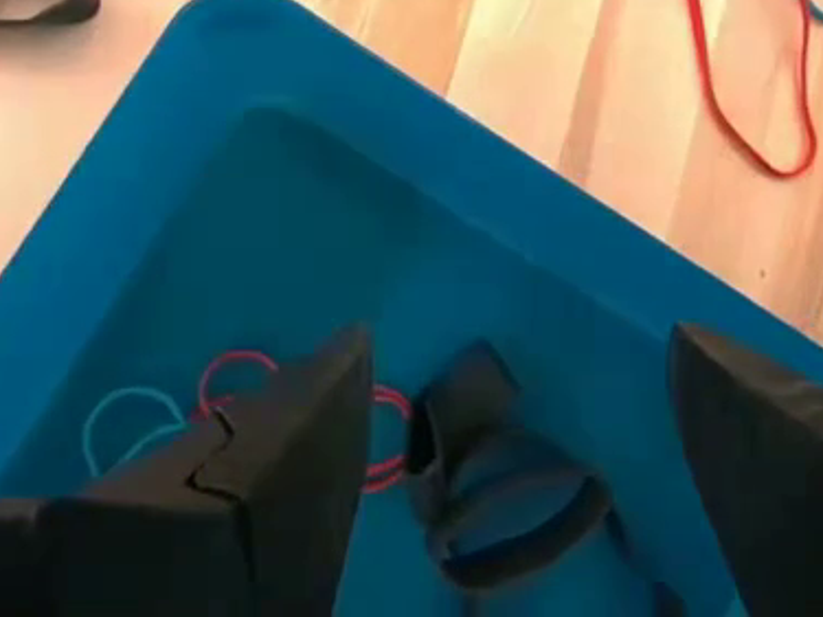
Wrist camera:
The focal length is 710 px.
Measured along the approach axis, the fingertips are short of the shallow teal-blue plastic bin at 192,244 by 104 millimetres.
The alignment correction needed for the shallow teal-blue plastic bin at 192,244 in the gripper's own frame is 92 millimetres to the left and 23 millimetres down.
